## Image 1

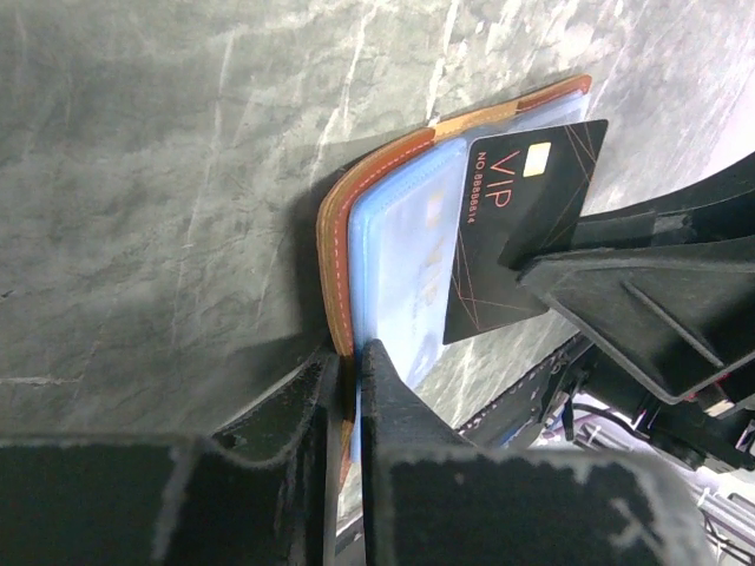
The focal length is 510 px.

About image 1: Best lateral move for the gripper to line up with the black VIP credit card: right.
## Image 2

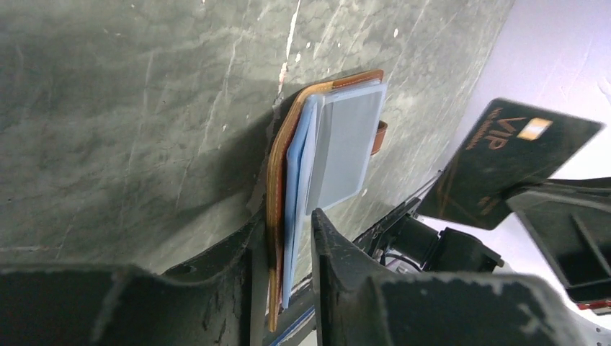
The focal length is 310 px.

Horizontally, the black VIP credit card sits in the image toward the right.
